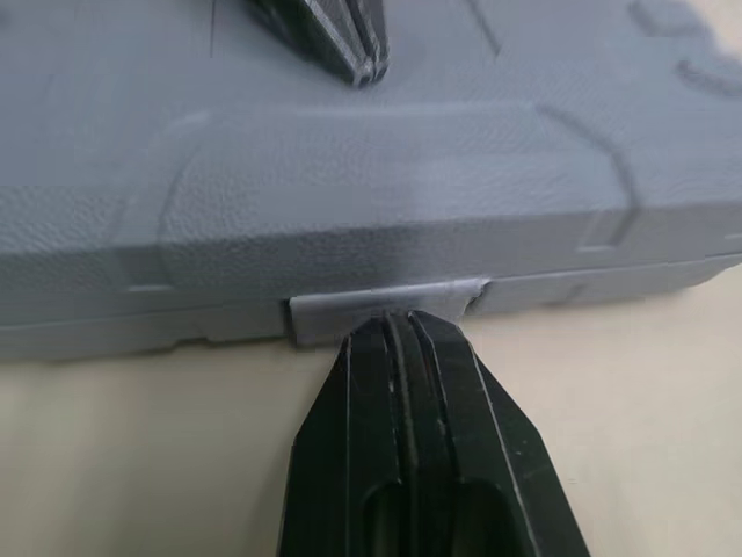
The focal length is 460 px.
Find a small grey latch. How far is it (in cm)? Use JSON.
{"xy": [322, 318], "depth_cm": 8.9}
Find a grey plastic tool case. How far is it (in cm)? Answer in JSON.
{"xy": [542, 153], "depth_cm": 8.4}
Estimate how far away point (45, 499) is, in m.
0.088
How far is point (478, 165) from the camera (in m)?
0.084
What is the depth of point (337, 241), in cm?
7.6
